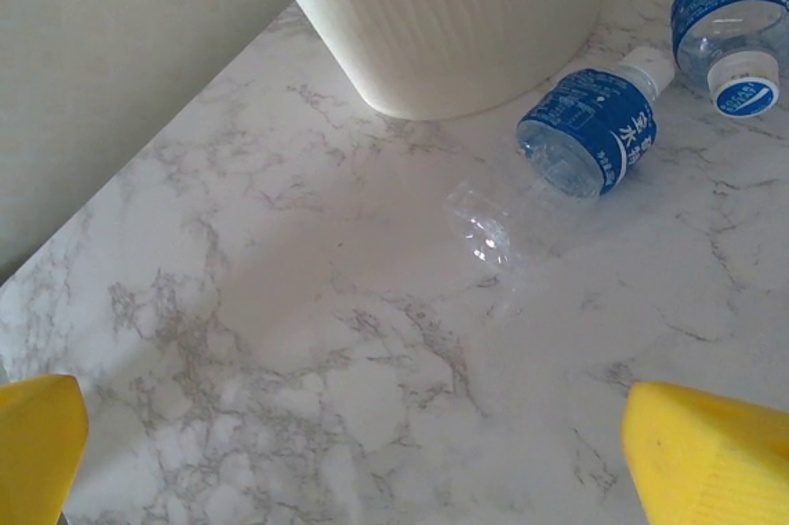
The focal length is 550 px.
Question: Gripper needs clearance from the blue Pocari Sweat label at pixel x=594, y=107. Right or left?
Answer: Left.

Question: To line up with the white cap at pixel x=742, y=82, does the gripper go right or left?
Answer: Right.

